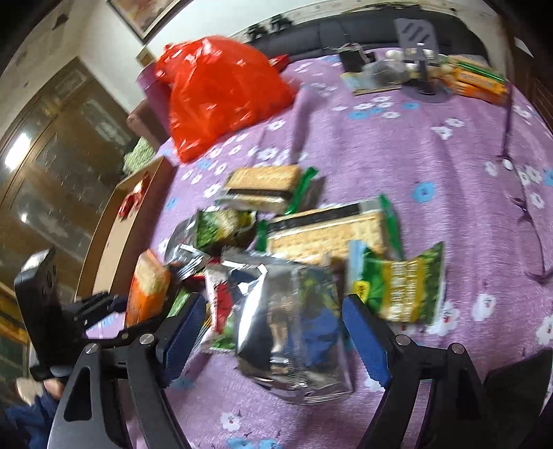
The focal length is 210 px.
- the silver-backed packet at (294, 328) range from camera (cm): 10.1
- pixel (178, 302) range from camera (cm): 17.3
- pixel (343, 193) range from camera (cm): 18.0
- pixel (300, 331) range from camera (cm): 10.0
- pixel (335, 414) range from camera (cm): 9.6
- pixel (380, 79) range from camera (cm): 23.3
